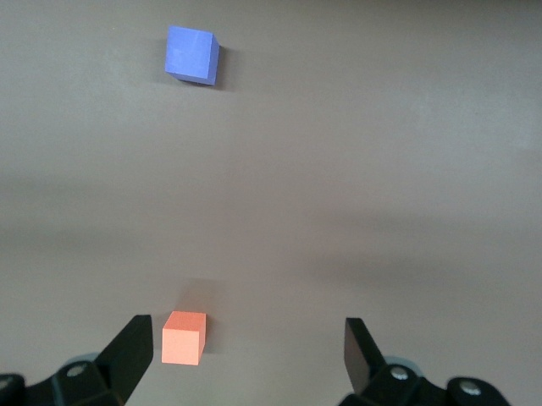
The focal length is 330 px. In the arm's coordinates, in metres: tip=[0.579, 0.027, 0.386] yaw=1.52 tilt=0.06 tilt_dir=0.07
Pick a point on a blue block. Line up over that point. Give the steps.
Blue block: at (192, 48)
Where the gripper would land: (262, 198)
Error right in the picture ≈ -0.090 m
Error up in the picture ≈ 0.219 m
Picture right, in the arm's axes = (cos(yaw), sin(yaw)) = (cos(1.52), sin(1.52)) = (0.051, 0.999)
Picture up, in the arm's axes = (-sin(yaw), cos(yaw)) = (-0.999, 0.051)
Move = error right * picture right + error up * picture up = -0.090 * (0.051, 0.999) + 0.219 * (-0.999, 0.051) = (-0.223, -0.079) m
New position = tip + move = (0.579, 0.027) + (-0.223, -0.079) = (0.356, -0.052) m
Length of the move = sqrt((-0.223)^2 + (-0.079)^2) = 0.237 m
Lined up already (within 0.02 m)? 0.237 >= 0.02, so no
